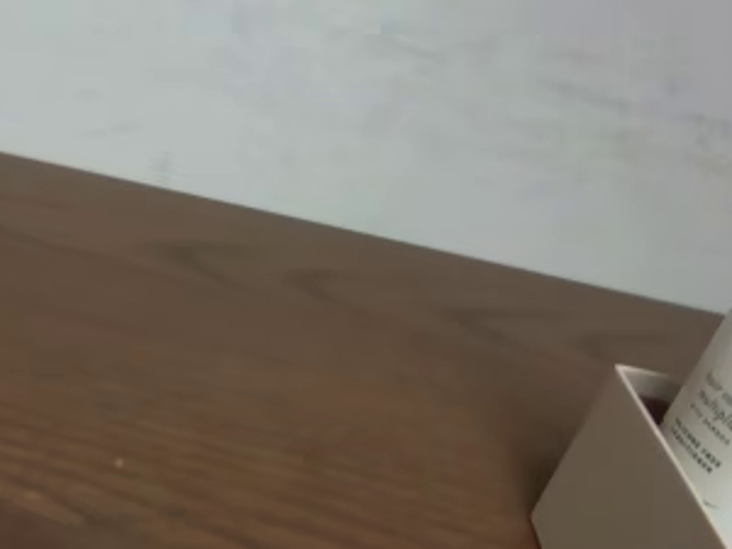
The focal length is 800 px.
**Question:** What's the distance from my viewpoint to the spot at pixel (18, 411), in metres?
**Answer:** 0.340

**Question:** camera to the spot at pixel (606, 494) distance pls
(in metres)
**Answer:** 0.331

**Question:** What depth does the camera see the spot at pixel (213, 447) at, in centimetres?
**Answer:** 36.1

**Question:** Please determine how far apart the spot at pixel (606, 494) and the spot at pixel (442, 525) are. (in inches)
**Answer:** 2.9

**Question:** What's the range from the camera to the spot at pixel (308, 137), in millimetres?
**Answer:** 595

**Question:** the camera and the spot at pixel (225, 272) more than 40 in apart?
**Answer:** Nope.

